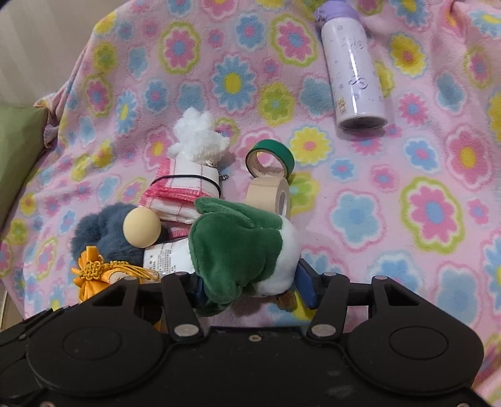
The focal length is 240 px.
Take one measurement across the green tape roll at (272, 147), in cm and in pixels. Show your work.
Physical span ≈ 4.8 cm
Edges: (246, 157), (294, 159)
Apparent span = sqrt((294 - 246)^2 + (159 - 157)^2) = 48 px
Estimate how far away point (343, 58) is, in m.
0.223
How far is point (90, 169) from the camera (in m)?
0.339
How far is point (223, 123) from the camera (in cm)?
31.2
